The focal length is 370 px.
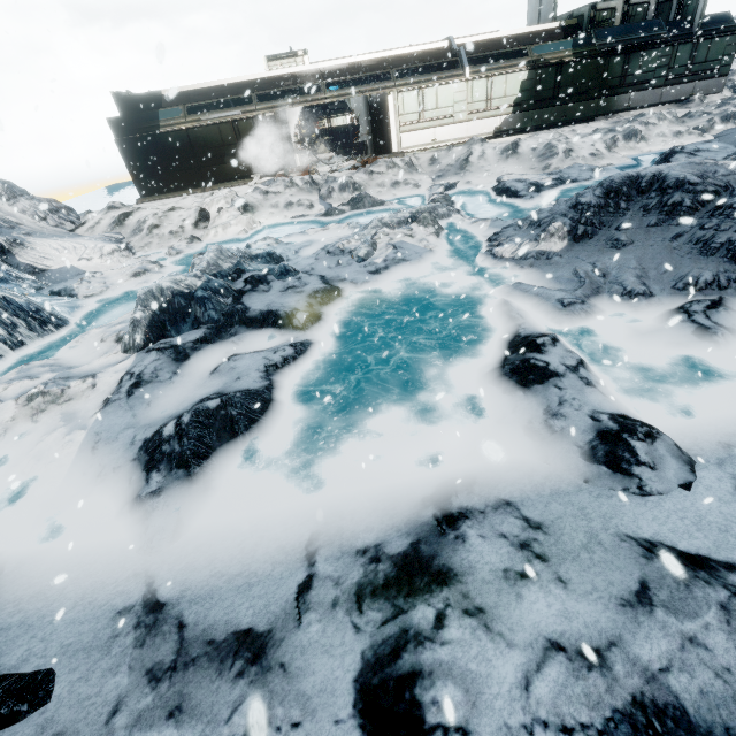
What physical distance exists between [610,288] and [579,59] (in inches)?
767

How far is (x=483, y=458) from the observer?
4.49 m

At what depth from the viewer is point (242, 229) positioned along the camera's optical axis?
1479cm

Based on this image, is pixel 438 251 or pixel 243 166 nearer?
pixel 438 251

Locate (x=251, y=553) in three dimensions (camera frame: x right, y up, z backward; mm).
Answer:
(-1201, -1911, -3787)

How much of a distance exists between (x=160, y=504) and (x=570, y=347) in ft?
20.6

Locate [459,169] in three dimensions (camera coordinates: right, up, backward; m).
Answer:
(4.21, 9.14, -16.95)

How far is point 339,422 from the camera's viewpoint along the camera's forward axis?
218 inches

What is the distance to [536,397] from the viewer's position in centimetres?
492

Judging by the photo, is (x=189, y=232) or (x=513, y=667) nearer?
(x=513, y=667)

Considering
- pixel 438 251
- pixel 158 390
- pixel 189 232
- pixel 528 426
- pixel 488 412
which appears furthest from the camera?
pixel 189 232

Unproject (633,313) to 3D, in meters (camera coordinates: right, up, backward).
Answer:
(4.61, 0.95, -6.39)

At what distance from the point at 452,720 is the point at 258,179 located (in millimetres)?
21649

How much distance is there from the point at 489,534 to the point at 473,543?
19 cm

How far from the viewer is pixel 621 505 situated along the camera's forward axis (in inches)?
136

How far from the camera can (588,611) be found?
8.66ft

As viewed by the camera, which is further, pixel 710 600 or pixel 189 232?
pixel 189 232

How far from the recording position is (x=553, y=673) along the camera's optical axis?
237 centimetres

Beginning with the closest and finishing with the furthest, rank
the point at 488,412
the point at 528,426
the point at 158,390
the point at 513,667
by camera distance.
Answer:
the point at 513,667 < the point at 528,426 < the point at 488,412 < the point at 158,390

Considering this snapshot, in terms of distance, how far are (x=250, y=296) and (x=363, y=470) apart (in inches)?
215

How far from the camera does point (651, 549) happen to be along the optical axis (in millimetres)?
2998

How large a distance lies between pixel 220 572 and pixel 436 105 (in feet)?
74.1

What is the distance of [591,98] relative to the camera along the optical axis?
19734 mm
